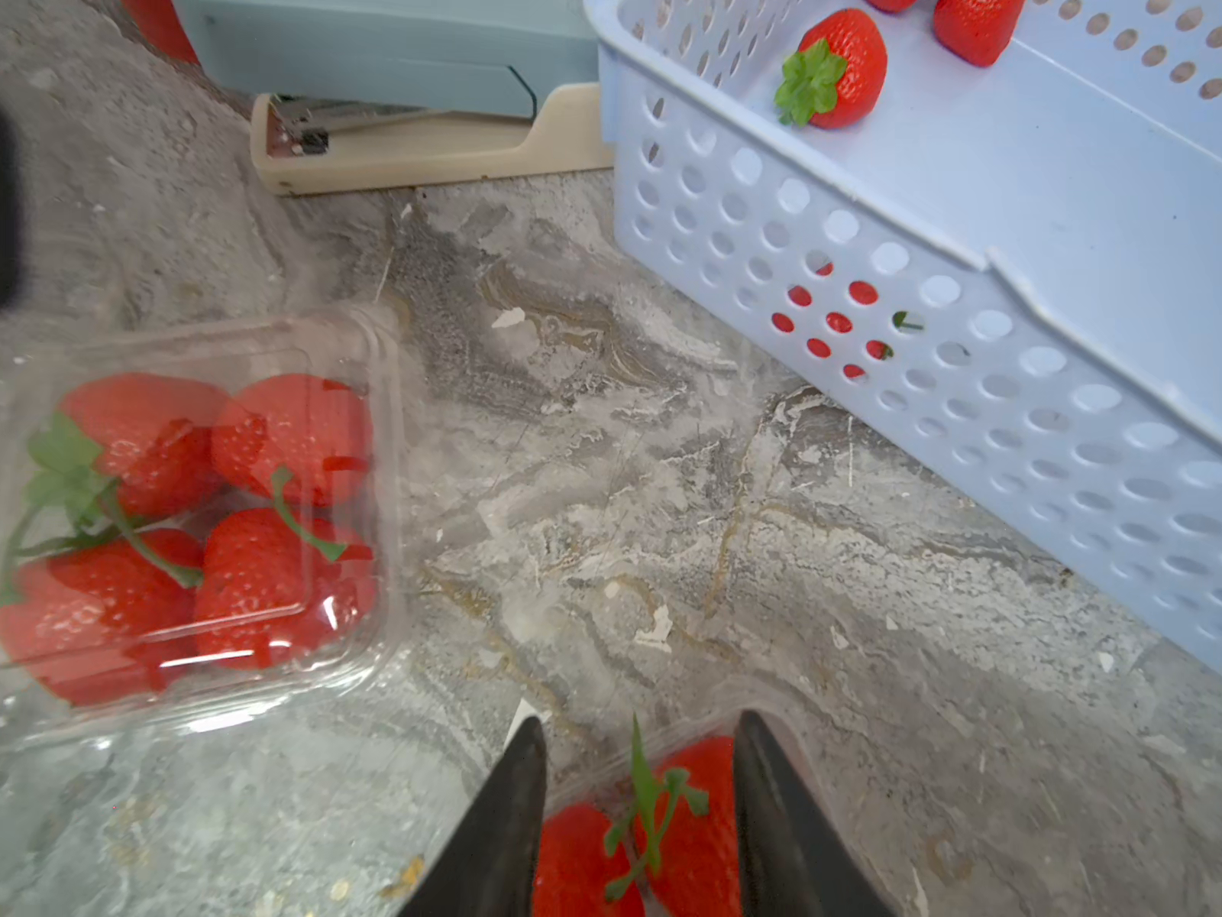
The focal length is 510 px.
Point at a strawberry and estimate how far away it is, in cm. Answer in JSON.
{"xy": [835, 71], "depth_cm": 21.3}
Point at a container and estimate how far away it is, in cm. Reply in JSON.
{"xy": [194, 663], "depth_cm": 12.3}
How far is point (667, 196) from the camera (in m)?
0.17
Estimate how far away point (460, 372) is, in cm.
19.0
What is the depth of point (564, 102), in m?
0.20
